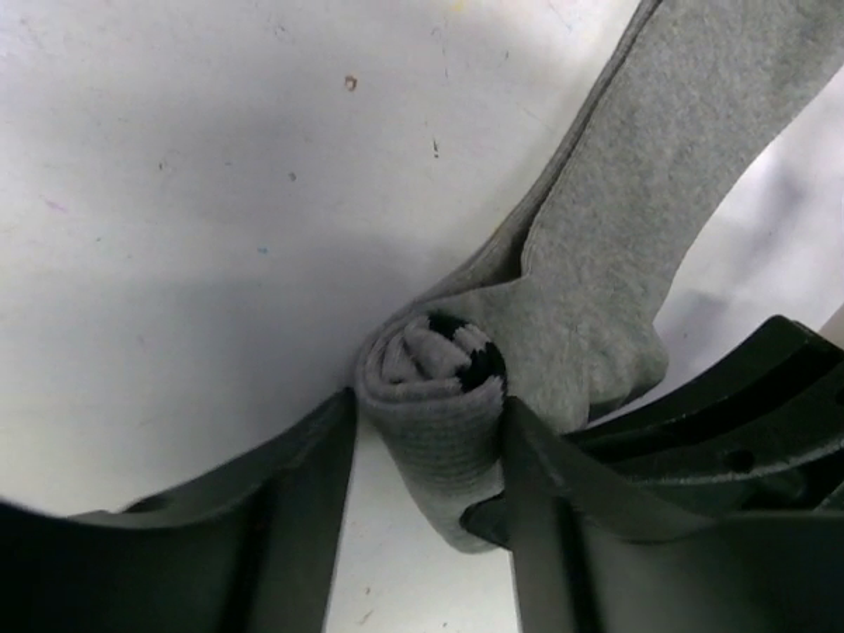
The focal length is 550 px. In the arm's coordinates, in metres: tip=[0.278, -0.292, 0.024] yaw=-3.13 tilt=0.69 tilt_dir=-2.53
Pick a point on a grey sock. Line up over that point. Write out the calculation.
Grey sock: pixel (704, 80)
Spot straight below the gripper: (425, 405)
Offset right in the image ≈ 0.107 m
Offset up in the image ≈ 0.076 m
Image right, in the arm's axes = (cos(yaw), sin(yaw)) = (cos(-3.13), sin(-3.13)) = (-1.000, -0.012)
Image up, in the arm's axes = (-sin(yaw), cos(yaw)) = (0.012, -1.000)
Move = offset right · image right + offset up · image up = 0.107 · (-1.000, -0.012) + 0.076 · (0.012, -1.000) = (-0.106, -0.077) m
Goal = tip + move = (0.278, -0.292) + (-0.106, -0.077) = (0.172, -0.369) m
Length of the move = √((-0.106)² + (-0.077)²) = 0.131 m
Lined up before the move (within 0.02 m)? 0.131 ≥ 0.02, so no
